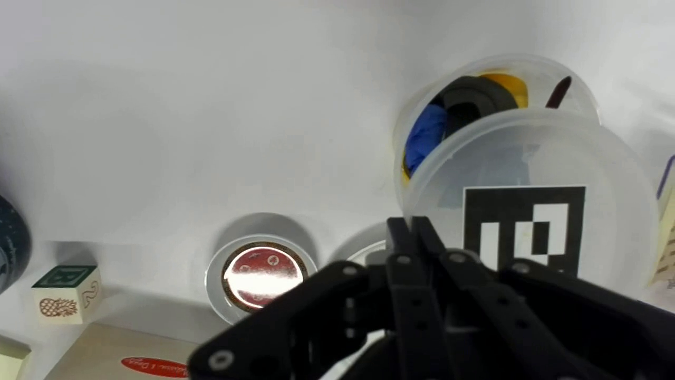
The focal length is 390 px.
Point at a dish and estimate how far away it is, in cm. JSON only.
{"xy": [214, 285], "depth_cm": 30.0}
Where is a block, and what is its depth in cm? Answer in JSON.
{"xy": [65, 292], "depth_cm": 26.5}
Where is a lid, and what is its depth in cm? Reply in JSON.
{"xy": [530, 163], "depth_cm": 17.7}
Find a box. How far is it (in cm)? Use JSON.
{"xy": [118, 351], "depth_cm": 29.1}
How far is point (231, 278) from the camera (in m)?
0.301
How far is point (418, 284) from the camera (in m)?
0.107
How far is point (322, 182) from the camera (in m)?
0.287
